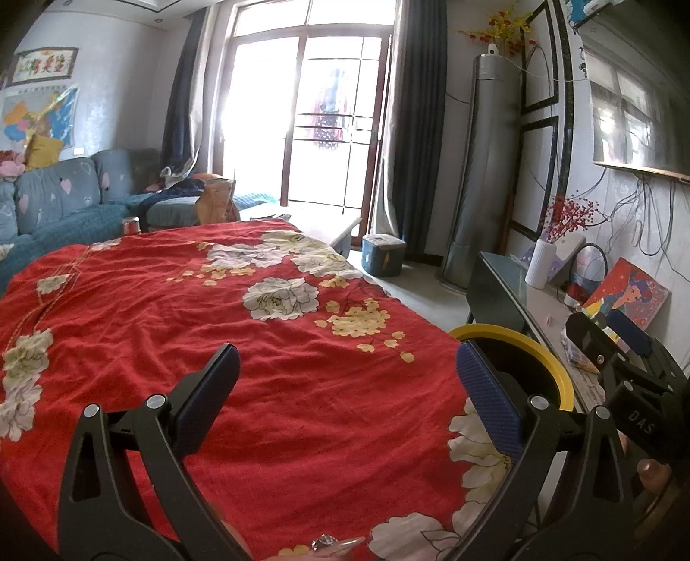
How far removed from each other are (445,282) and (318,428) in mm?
1880

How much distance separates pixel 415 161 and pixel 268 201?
1209 mm

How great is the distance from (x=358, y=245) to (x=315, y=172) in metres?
0.808

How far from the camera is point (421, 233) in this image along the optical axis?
2079mm

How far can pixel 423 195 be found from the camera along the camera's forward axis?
1.940 meters

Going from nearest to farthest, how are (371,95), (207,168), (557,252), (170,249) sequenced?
1. (170,249)
2. (557,252)
3. (371,95)
4. (207,168)

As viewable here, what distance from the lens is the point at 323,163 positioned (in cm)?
233.1

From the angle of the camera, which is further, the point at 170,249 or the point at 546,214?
the point at 546,214

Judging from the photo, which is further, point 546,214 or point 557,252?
point 546,214

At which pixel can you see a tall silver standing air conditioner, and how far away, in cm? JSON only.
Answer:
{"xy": [483, 172], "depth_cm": 150.9}

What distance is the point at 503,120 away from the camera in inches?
53.82

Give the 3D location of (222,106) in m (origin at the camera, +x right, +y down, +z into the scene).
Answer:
(-1.263, -1.737, 2.123)

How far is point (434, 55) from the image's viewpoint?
1451mm

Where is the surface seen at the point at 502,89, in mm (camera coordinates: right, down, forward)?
(1088, -1280, 1262)

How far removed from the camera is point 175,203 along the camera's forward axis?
152.8 centimetres

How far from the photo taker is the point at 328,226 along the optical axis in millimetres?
1415

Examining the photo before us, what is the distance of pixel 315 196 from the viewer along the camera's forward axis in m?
2.465

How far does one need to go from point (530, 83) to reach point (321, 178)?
2.039 m
